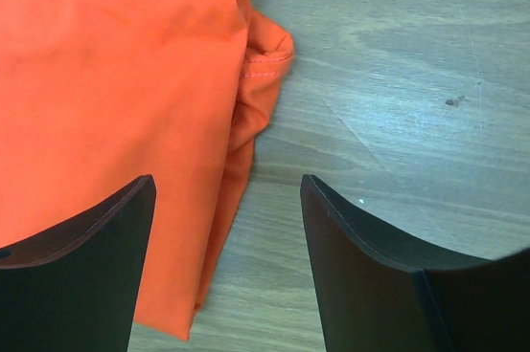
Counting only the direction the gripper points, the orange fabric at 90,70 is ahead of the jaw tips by 8 centimetres.
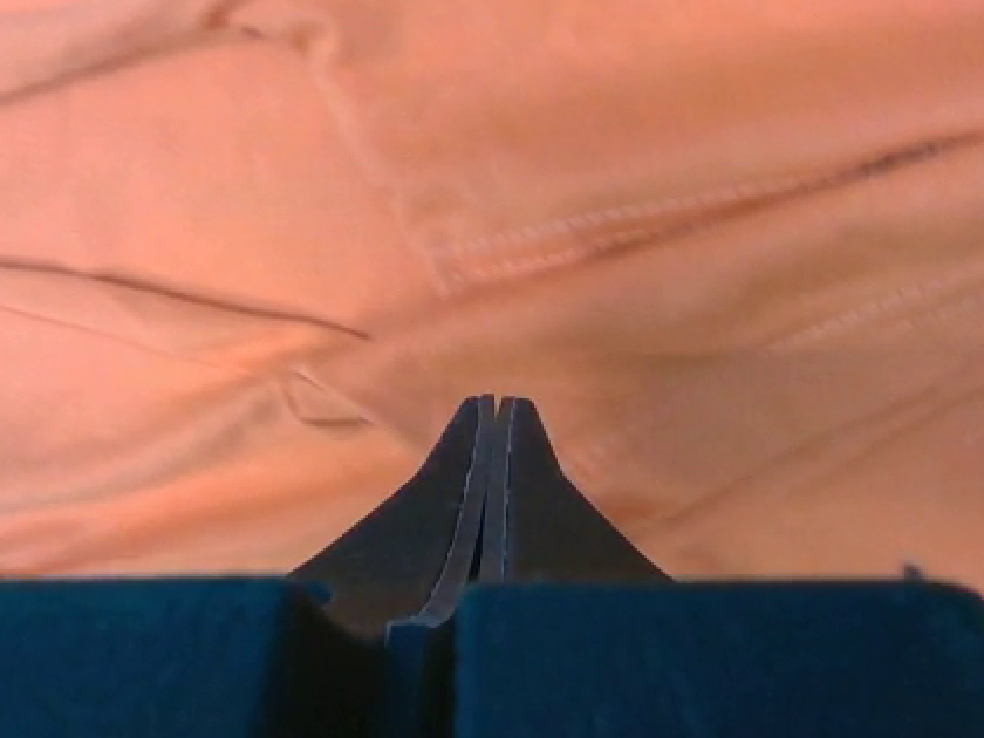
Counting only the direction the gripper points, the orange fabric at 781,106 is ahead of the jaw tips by 6 centimetres.
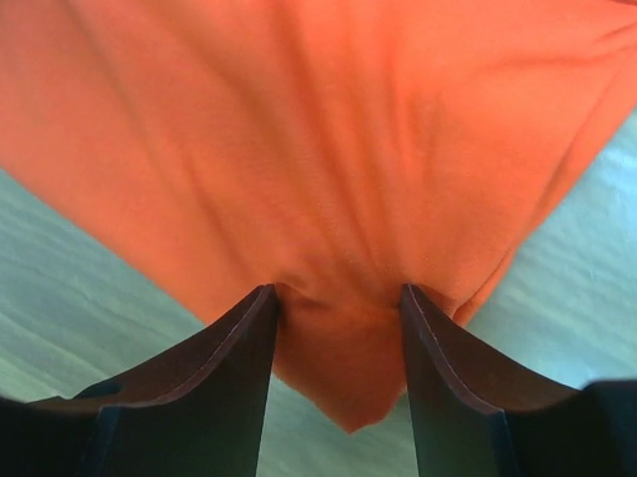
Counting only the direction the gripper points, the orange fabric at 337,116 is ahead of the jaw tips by 4 centimetres.
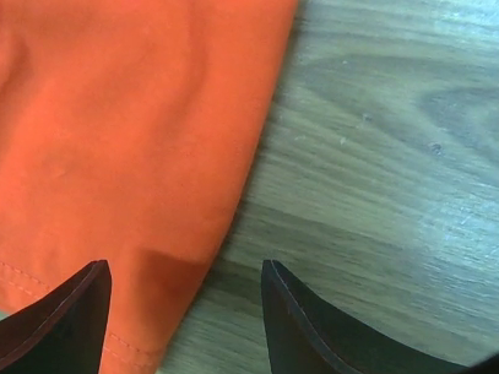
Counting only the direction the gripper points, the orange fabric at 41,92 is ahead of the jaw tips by 5 centimetres.
